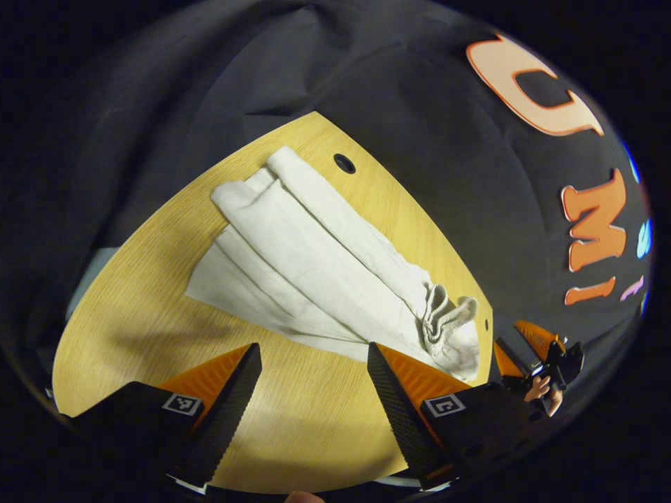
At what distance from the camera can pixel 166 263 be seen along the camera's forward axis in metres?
0.151

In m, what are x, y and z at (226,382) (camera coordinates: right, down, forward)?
(-0.050, 0.071, 0.080)

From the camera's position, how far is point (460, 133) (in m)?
0.385

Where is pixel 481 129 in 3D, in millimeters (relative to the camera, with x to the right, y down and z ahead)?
(336, -306, 347)

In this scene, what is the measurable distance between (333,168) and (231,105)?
1.043ft

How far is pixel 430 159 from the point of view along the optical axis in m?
0.486

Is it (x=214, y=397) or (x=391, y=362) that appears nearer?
(x=214, y=397)

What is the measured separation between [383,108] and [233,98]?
0.349m

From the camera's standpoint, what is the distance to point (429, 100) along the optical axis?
355mm

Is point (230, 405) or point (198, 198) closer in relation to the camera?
point (230, 405)

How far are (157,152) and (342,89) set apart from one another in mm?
512

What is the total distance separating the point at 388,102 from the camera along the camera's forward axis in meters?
0.397

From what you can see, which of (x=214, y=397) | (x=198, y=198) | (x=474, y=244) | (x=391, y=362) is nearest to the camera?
(x=214, y=397)

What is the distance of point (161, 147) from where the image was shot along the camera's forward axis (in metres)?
0.391

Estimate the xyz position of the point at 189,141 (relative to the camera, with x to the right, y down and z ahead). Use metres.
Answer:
(-0.359, -0.323, 0.412)

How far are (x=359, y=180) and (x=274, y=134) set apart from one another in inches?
7.56

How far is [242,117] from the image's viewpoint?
415 millimetres

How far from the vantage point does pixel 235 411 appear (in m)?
0.072

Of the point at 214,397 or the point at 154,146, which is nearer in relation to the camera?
the point at 214,397

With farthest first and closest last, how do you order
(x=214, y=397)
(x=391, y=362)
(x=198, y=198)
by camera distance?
1. (x=198, y=198)
2. (x=391, y=362)
3. (x=214, y=397)

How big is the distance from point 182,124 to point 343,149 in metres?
0.404

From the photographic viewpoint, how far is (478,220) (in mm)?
554

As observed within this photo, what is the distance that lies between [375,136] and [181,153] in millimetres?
509
